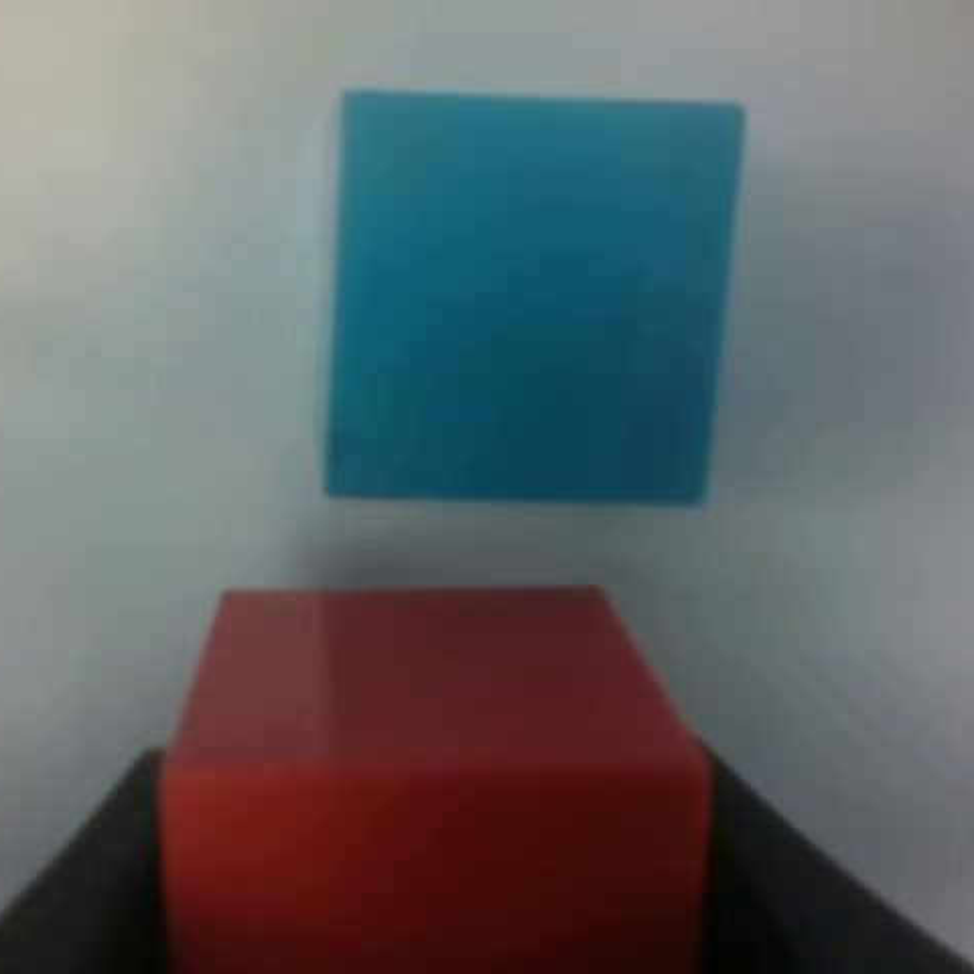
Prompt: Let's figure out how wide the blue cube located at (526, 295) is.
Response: 4.1cm.

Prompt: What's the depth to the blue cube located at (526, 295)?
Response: 12.6cm.

